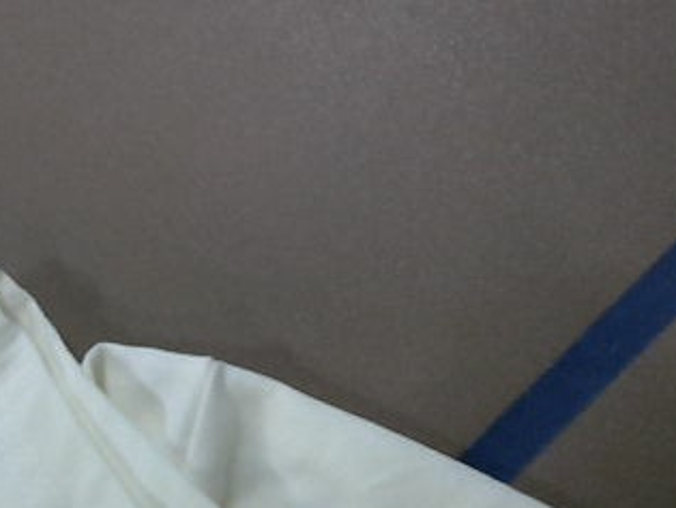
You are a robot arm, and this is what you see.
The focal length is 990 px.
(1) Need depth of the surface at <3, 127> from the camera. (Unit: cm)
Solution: 23.9cm or so.
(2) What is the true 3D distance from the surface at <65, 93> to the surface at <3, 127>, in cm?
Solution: My estimate is 1.8cm.
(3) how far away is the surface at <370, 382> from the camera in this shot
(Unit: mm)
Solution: Looks like 208mm.
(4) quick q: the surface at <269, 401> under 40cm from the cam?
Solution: Yes.
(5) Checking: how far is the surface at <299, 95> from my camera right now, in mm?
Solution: Close to 222mm.
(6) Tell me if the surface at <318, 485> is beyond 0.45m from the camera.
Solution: No.
